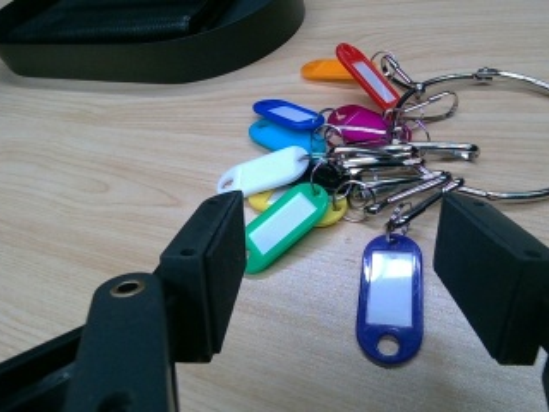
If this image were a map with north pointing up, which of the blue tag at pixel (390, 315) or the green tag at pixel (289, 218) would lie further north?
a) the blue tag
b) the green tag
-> b
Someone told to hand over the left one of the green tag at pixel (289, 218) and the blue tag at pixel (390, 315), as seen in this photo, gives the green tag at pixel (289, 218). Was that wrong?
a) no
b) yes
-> a
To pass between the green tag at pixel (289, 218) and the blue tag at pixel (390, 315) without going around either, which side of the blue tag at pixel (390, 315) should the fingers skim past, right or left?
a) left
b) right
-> a
